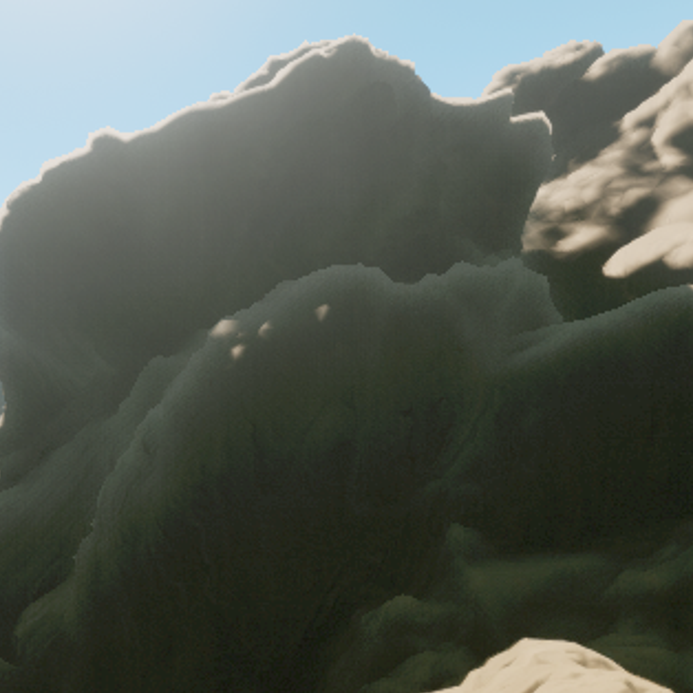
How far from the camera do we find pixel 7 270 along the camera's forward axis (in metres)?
51.6

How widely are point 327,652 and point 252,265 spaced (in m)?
26.5

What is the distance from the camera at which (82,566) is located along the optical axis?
33.6 meters

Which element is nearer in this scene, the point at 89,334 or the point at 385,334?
the point at 385,334

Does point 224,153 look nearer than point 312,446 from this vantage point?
No

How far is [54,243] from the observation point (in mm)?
50520

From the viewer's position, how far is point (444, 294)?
1364 inches

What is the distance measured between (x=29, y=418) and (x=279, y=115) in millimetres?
32664

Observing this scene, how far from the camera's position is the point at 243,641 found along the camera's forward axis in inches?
1177

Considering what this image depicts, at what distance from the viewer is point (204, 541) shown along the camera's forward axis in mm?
29250

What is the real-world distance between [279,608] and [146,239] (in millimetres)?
30986

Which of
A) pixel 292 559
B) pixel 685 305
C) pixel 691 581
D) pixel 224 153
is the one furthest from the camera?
pixel 224 153

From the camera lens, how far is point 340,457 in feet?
106

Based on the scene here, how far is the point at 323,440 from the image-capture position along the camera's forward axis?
32710mm

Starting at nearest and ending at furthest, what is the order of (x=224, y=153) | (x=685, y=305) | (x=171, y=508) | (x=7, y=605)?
(x=171, y=508) < (x=685, y=305) < (x=7, y=605) < (x=224, y=153)

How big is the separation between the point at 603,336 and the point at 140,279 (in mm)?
31949

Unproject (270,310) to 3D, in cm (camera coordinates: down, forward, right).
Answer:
(-177, 3333, -377)

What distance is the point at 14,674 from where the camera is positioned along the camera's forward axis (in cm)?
3545

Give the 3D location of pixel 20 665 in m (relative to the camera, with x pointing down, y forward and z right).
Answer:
(17.93, 38.06, -18.42)

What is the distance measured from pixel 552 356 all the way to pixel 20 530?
3500 cm

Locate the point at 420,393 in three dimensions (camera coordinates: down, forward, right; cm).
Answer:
(203, 3166, 303)

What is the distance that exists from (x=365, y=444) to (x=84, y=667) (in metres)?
17.7
